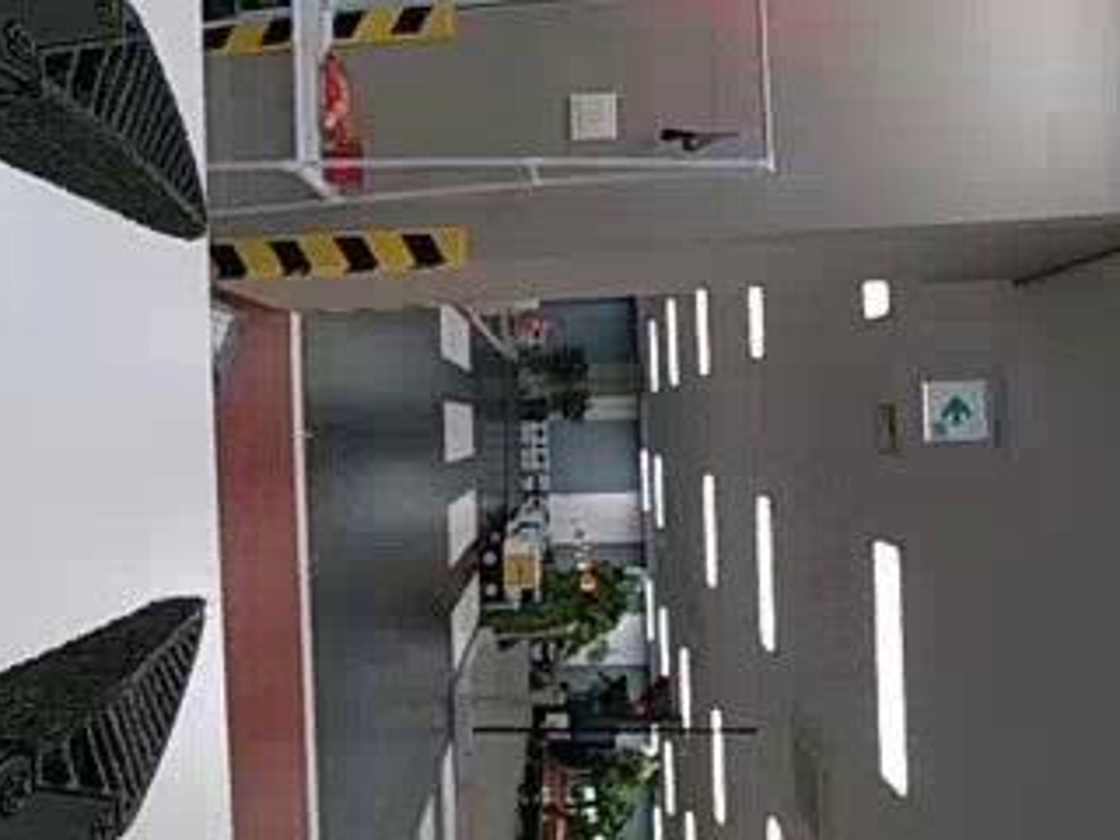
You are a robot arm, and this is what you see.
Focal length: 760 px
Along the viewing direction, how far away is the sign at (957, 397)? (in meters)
~2.813 meters.

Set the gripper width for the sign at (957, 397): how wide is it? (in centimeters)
~22.7 centimeters.

